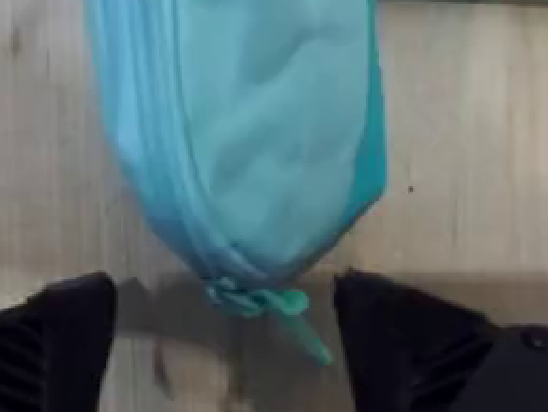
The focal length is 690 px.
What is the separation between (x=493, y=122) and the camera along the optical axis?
0.23 m

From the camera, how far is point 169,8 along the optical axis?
0.14 metres

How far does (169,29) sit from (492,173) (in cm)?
13.2

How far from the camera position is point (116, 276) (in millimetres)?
236

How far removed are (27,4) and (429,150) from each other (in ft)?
0.48

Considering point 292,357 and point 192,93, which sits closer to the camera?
point 192,93

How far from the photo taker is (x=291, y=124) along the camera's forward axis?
0.547ft

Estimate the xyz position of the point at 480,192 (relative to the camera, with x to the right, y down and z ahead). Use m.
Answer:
(0.067, -0.004, 0.234)

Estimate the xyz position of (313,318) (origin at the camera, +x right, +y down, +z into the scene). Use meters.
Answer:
(0.013, 0.038, 0.233)

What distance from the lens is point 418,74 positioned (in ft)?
0.77

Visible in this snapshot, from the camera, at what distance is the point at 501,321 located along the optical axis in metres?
0.23

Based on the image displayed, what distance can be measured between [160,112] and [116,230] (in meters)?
0.10

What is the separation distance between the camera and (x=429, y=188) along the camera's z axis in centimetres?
23.5

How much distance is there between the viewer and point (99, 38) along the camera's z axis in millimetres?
155

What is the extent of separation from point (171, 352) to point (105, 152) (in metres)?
0.07

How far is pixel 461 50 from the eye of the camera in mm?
235

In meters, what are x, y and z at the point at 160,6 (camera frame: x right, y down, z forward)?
(-0.024, -0.041, 0.144)

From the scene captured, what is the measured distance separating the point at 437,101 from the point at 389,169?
0.088 ft

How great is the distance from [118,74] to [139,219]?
9.2 cm

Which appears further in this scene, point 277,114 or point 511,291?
point 511,291

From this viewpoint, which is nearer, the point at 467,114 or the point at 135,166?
the point at 135,166
